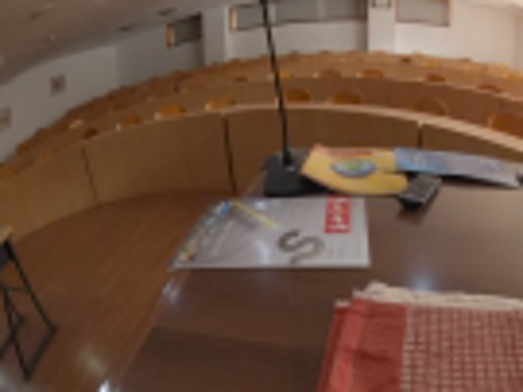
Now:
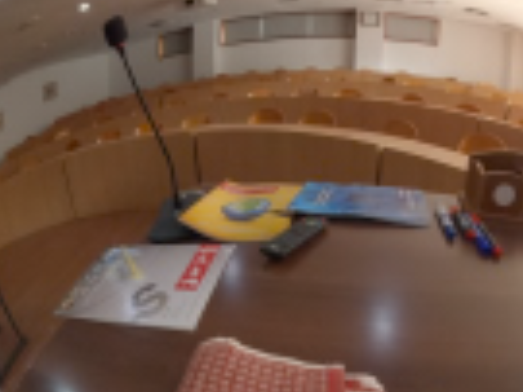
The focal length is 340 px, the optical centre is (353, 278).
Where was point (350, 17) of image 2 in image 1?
[361, 0]
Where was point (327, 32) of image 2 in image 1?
[338, 15]
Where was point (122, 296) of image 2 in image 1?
[258, 245]
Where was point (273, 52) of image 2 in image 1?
[286, 36]
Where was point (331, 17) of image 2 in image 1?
[342, 0]
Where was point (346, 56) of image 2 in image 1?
[359, 38]
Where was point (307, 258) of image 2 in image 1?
[437, 208]
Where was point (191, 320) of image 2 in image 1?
[362, 257]
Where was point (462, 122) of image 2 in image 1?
[489, 101]
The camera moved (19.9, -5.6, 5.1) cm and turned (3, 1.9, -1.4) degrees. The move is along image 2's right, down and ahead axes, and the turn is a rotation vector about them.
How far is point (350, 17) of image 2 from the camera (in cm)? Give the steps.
In image 1: (361, 0)
Lens distortion: too large to triangulate
Depth by eye ≈ 532.0 cm
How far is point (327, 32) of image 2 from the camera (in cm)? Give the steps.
In image 1: (338, 15)
Lens distortion: too large to triangulate
Depth by eye ≈ 550.2 cm
